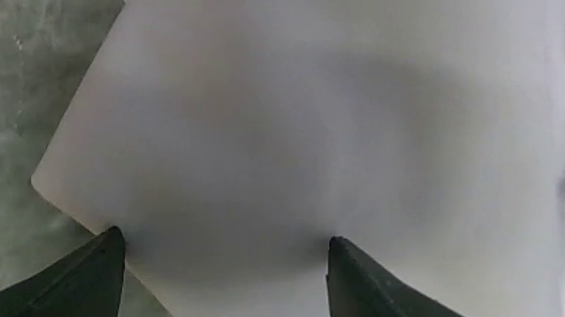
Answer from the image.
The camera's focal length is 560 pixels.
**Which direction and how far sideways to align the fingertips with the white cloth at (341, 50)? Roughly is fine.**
right 3 cm

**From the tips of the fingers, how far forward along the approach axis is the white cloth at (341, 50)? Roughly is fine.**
3 cm

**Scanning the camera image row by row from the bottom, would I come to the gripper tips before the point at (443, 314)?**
no

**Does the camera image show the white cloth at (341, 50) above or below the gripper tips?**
above

